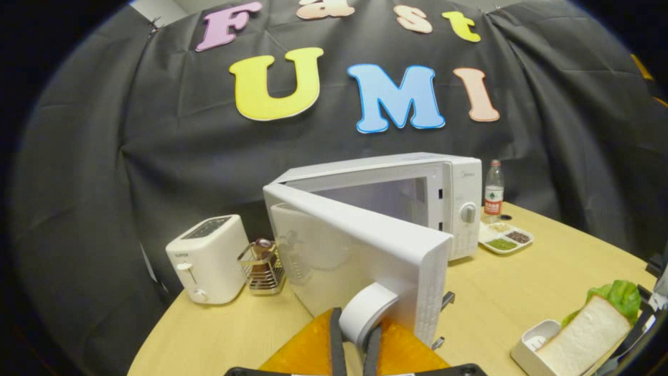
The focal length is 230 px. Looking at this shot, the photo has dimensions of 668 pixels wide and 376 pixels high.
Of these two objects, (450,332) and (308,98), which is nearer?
(450,332)

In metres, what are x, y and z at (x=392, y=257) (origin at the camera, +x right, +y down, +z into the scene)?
(0.030, 0.041, 0.111)

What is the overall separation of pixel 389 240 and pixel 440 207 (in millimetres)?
400

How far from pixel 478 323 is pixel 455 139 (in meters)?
0.796

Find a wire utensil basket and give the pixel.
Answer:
[262, 267]

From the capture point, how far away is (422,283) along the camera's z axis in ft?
0.322

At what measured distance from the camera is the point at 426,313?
10.5 cm

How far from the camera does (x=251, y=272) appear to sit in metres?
0.465

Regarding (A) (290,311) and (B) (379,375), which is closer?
(B) (379,375)

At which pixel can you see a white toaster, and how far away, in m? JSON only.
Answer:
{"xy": [205, 258], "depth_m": 0.400}

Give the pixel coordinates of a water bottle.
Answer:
(494, 194)

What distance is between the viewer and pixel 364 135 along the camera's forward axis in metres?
0.799

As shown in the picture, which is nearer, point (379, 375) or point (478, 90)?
point (379, 375)

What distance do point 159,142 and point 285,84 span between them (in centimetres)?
52.4

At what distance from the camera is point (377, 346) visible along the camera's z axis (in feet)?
0.270

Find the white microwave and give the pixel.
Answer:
[392, 198]

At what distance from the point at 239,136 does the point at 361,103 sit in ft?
1.456

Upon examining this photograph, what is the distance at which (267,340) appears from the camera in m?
0.308

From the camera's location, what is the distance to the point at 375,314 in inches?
4.05

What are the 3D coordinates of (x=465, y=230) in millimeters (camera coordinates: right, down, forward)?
(293, 103, 444)

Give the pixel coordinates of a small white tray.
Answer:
(532, 362)

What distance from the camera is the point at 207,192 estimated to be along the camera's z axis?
709 mm
